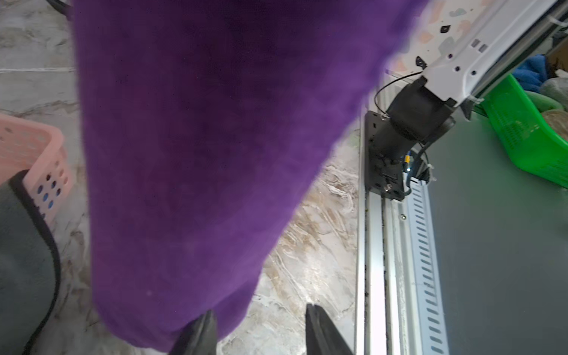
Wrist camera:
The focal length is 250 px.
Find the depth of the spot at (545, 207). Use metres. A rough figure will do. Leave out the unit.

0.60

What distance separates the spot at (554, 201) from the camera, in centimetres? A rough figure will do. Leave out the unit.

62

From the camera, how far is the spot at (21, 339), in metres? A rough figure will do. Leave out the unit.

0.15

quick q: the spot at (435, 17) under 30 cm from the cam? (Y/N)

N

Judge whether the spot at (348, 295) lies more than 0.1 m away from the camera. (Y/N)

Y

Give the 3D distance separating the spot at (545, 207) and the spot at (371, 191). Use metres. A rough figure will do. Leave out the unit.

0.44

